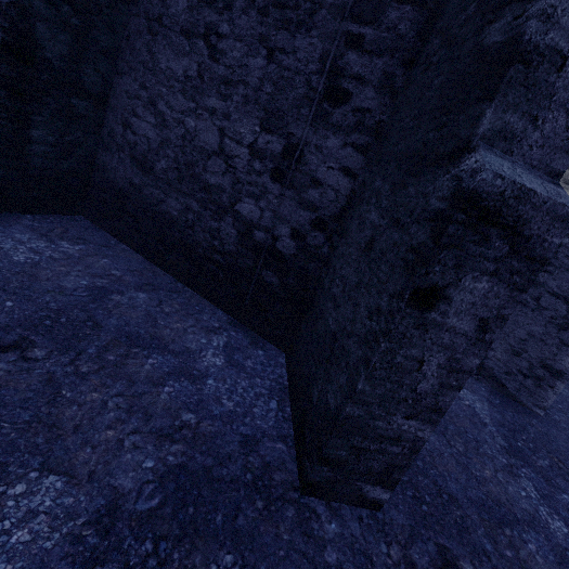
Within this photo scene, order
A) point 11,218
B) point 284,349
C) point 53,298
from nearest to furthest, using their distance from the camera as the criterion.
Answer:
point 53,298
point 284,349
point 11,218

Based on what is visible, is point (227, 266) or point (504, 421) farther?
point (504, 421)

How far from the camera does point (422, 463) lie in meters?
3.16

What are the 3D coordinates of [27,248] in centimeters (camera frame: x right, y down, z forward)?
(-281, -41, 386)

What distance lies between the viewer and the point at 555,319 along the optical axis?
15.4 ft

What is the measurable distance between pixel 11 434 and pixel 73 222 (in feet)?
11.8

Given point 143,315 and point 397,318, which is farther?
point 143,315

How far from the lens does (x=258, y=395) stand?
3148mm

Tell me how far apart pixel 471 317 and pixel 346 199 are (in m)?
1.79

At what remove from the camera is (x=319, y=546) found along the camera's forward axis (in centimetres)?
216

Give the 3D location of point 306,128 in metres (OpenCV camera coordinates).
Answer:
(0.22, -1.59, 3.40)

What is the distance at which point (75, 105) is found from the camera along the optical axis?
4360 millimetres

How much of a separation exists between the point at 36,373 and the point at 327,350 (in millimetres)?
2068

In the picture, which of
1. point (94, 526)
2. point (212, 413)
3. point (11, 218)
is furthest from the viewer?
point (11, 218)

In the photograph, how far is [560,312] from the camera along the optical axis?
4659mm

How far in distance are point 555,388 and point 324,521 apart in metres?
4.34

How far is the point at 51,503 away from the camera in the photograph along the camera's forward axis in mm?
1850

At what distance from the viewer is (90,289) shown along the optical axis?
3610 mm

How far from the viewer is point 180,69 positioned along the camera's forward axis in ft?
13.1

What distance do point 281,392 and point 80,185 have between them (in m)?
4.14

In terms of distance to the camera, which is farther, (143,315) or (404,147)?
(143,315)

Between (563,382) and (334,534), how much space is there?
435 cm

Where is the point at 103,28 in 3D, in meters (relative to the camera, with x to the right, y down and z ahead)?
(-2.25, -3.19, 4.15)
